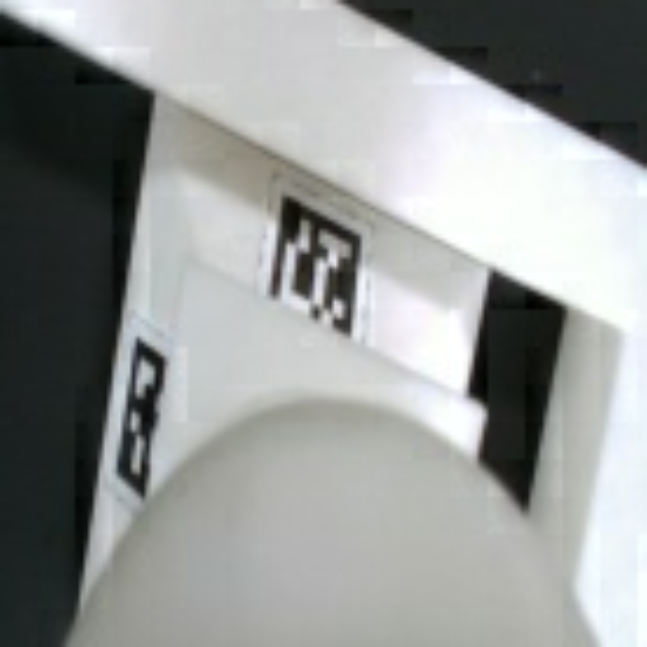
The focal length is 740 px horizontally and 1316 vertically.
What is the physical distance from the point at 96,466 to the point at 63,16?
6.7 cm

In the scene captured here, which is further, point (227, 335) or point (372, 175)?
point (372, 175)

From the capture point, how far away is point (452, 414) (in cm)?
13.5

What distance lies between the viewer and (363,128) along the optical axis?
0.159 m

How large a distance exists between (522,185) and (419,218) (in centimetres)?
2.3

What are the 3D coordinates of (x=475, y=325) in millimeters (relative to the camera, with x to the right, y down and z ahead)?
(38, 0, 188)

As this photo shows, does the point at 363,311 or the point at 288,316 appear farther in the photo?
the point at 363,311

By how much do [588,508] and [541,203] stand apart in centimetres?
4.1

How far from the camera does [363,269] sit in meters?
0.180

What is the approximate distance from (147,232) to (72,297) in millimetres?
25

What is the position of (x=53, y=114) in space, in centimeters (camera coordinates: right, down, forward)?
(-6.7, -2.9, 18.2)

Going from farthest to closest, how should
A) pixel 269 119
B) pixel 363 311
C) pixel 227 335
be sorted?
pixel 363 311 > pixel 269 119 > pixel 227 335

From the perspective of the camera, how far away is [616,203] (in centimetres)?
16.7

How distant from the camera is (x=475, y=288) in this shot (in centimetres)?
18.8

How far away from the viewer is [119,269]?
0.610ft

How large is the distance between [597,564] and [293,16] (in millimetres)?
97

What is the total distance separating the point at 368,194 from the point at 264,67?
0.027 meters

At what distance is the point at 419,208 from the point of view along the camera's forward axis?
0.532 ft

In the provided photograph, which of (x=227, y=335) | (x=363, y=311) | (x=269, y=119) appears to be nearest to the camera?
(x=227, y=335)

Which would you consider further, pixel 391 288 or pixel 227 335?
pixel 391 288

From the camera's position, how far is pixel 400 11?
0.190 metres

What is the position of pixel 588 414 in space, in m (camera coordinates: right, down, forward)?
(0.061, 0.012, 0.177)

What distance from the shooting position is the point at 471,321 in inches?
7.38
